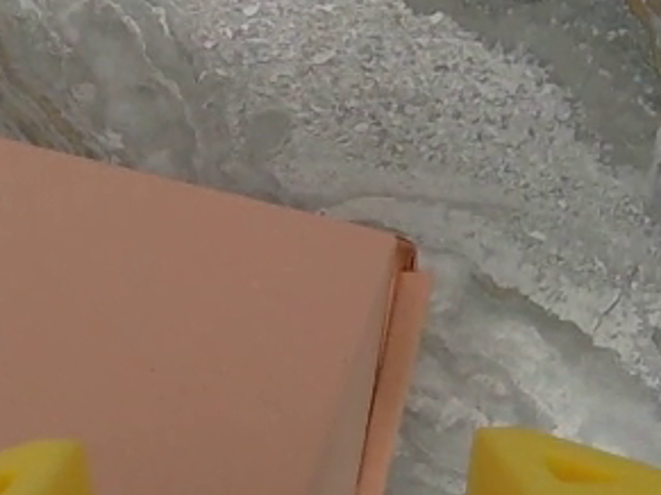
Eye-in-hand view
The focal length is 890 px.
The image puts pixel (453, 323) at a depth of 21.2cm.
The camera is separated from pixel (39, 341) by 13.0cm.
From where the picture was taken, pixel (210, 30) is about 22.4cm away.
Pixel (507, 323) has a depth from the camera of 21.1cm.
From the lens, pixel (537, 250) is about 21.1cm away.
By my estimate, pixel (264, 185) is 21.9cm from the camera.
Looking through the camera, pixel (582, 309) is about 20.9cm away.
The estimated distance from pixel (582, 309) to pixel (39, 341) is 12.7cm.
